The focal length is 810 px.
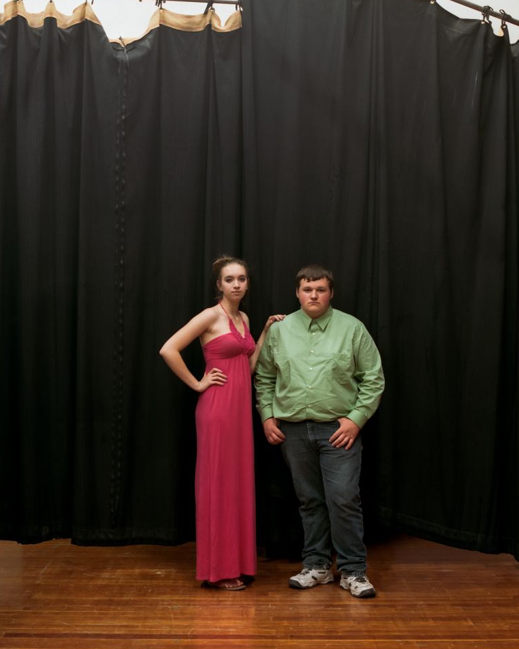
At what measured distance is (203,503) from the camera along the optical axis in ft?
10.6

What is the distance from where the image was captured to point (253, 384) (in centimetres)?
349

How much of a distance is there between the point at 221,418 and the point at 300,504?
20.4 inches

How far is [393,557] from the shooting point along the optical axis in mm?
3603

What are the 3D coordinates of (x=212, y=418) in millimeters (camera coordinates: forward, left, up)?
(3235, 186, -376)

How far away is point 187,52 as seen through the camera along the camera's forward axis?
3365 mm

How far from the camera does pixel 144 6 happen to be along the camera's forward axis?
4.07 m

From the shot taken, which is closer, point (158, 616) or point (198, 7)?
point (158, 616)

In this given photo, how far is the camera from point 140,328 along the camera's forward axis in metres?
3.41

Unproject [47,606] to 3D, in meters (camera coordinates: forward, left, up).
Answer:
(3.05, 0.79, -1.05)

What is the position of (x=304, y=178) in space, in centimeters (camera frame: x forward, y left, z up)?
(335, -19, 61)

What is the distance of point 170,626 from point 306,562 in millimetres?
667

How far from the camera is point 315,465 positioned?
3.32 m

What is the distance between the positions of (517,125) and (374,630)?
208 cm

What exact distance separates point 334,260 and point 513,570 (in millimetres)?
1514

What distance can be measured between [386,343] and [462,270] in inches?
17.3

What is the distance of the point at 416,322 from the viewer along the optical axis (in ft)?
11.0

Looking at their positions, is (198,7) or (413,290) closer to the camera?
(413,290)

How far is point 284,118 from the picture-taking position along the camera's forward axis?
10.9 feet

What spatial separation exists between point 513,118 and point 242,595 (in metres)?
2.22

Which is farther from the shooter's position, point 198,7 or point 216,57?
point 198,7
